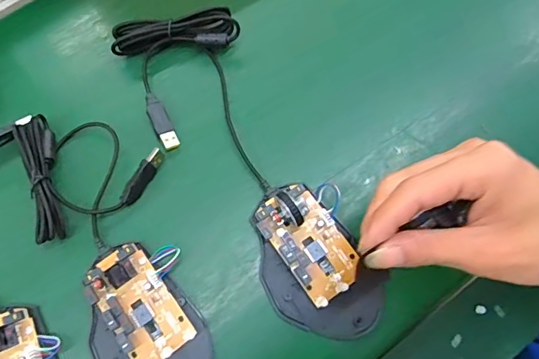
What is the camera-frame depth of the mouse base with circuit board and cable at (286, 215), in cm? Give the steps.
Edges: (162, 19), (352, 340)
True span parallel to the image plane ≈ 27.5 cm
Apparent span = sqrt((352 - 162)^2 + (340 - 19)^2) = 373 px
Focal length ≈ 450 px
Depth = focal length * true span / apparent span = 450 * 27.5 / 373 = 33.2 cm
